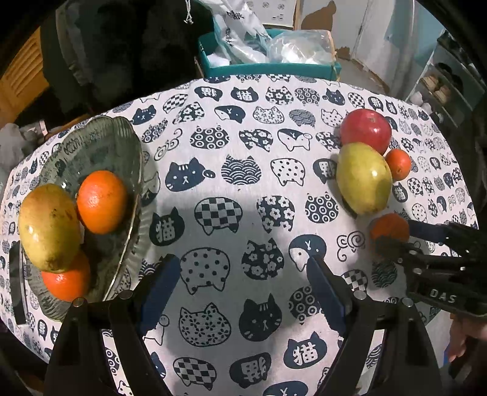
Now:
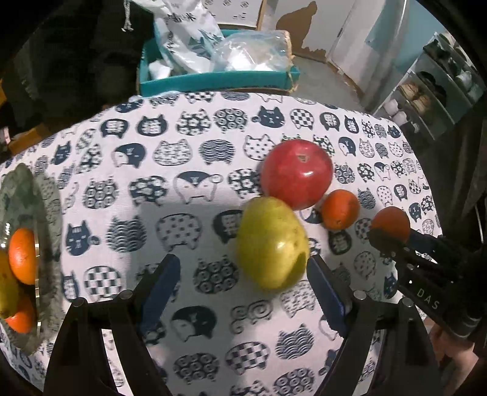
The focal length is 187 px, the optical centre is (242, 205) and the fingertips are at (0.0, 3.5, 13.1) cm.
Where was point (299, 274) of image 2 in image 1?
[386, 202]
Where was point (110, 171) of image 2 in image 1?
[215, 122]
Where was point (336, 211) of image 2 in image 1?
[396, 163]
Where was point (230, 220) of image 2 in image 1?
[325, 165]
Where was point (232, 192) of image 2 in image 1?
[322, 146]
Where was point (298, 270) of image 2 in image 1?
[386, 198]
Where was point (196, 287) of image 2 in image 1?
[307, 217]
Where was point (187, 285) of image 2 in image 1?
[301, 215]
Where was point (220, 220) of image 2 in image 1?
[317, 165]
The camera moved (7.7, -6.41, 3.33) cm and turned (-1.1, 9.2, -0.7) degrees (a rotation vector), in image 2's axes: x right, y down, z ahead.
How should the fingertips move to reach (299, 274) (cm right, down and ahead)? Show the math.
Same point in image 1: (386, 202)
Lens distortion: too large to triangulate
Depth by eye ≈ 12.9 cm
Right of the camera ≈ 4.3 cm
Down from the camera ≈ 5.1 cm
From the fingertips = (right, down, depth) − fingertips = (4.3, 5.1, 12.9) − (0.0, 3.5, 13.1) = (4.3, 1.6, -0.2) cm
Between the fingers? maybe
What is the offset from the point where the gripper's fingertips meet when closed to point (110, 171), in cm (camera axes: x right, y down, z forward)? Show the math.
Same point in image 1: (215, 122)
Lens distortion: too large to triangulate
Depth by eye ≈ 15.7 cm
Right of the camera ≈ -13.8 cm
Down from the camera ≈ -3.6 cm
From the fingertips = (right, down, depth) − fingertips = (-13.8, -3.6, 15.7) − (0.0, 3.5, 13.1) = (-13.8, -7.1, 2.6) cm
Between the fingers? no
